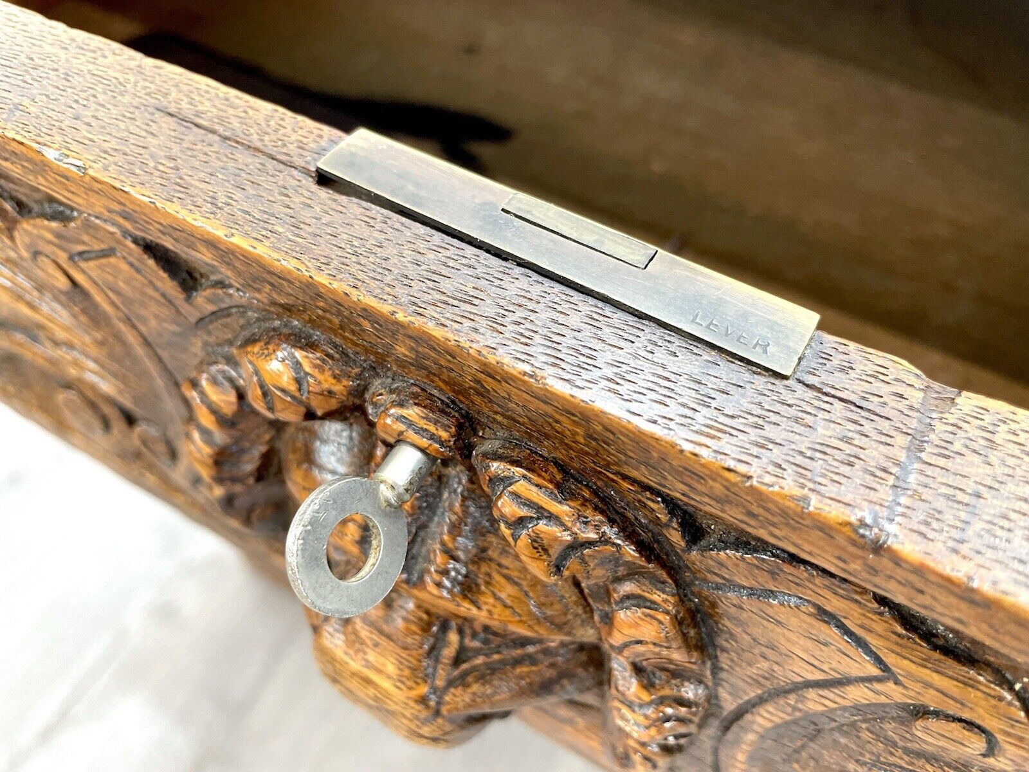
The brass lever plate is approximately 8 mm in width.
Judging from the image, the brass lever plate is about 63 mm long.
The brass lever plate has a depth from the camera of 168 mm.
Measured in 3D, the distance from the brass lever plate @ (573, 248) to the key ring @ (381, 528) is 42 mm.
